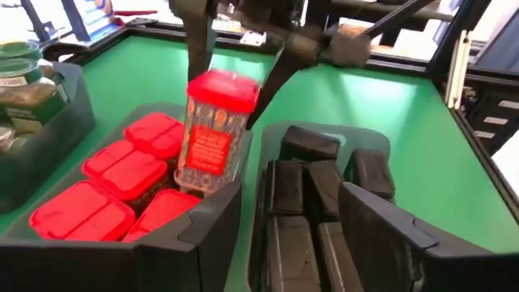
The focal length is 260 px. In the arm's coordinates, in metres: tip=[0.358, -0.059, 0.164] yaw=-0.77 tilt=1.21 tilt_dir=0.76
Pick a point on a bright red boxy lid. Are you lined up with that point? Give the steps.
Bright red boxy lid: pixel (222, 91)
Where the gripper would land if lowered straight down: (265, 282)
Error right in the picture ≈ -0.037 m
Error up in the picture ≈ 0.099 m
Picture right, in the arm's axes = (cos(yaw), sin(yaw)) = (cos(-0.77), sin(-0.77)) = (0.718, -0.696)
Picture up, in the arm's axes = (-sin(yaw), cos(yaw)) = (0.696, 0.718)
Move = error right × picture right + error up × picture up = -0.037 × (0.718, -0.696) + 0.099 × (0.696, 0.718) = (0.042, 0.097) m
Target = tip + move = (0.358, -0.059) + (0.042, 0.097) = (0.400, 0.038) m
Length of the move = √(0.042² + 0.097²) = 0.106 m
Lined up (within 0.02 m)? 0.106 ≥ 0.02, so no
